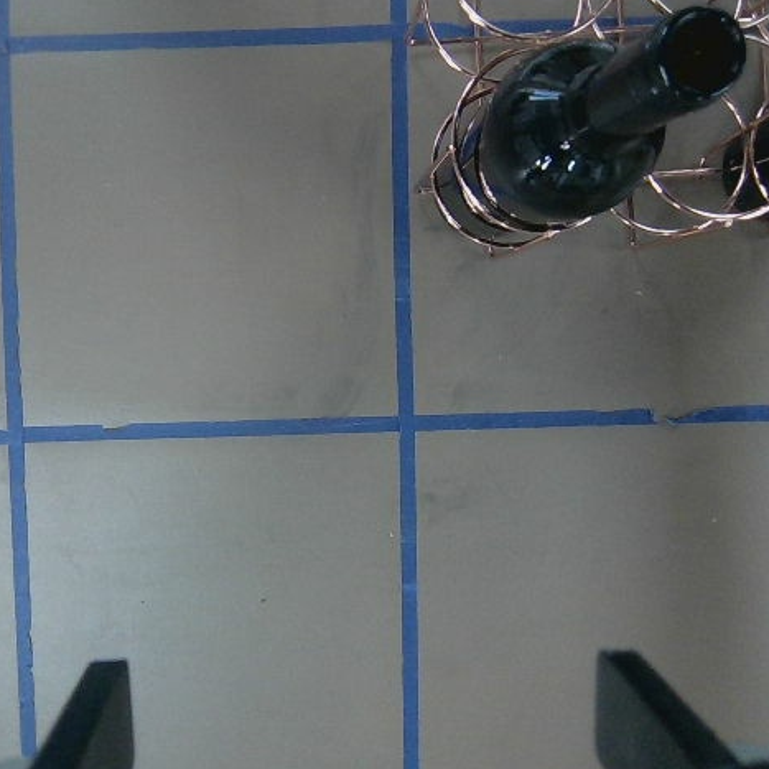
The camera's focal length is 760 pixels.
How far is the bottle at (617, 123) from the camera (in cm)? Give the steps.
Real size ≈ 6.0 cm
Opposite edges: (567, 41), (647, 172)
Size in the image = √((647 - 567)² + (172 - 41)²) = 153 px
Depth = focal length · real size / size in the image = 760 · 6.0 / 153 = 29.8 cm
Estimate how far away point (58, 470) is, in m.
0.476
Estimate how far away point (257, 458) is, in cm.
47.5
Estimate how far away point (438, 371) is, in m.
0.472
